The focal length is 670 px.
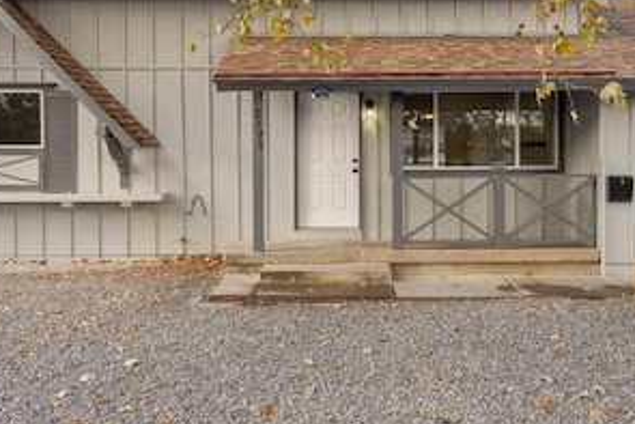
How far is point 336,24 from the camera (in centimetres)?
951

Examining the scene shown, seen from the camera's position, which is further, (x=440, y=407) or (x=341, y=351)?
(x=341, y=351)

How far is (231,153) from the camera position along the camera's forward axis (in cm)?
954

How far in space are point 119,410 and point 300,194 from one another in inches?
212

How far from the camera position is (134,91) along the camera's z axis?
951 cm

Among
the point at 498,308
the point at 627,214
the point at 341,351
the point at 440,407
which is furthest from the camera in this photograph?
the point at 627,214

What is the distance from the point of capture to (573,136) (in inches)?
352

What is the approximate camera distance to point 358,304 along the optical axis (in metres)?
6.99

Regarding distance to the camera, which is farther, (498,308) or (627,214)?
(627,214)

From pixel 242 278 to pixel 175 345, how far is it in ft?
7.63

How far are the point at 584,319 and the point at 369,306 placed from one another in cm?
208

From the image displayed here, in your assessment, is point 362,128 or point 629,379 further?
point 362,128

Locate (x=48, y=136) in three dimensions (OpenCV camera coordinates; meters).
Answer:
(-3.66, -1.05, 9.25)

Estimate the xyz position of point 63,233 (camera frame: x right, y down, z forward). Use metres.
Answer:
(-3.56, 0.28, 9.62)

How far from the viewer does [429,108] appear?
30.1 ft

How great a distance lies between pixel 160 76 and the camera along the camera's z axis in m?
9.49

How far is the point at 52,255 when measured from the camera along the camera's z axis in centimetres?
964

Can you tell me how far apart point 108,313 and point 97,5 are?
15.8 feet

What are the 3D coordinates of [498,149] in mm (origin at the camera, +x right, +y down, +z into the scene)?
(2508, -875, 9109)

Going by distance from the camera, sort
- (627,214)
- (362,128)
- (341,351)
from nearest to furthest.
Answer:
(341,351)
(627,214)
(362,128)

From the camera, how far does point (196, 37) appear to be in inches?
368

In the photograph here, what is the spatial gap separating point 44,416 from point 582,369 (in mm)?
3693

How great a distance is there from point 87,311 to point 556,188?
588cm
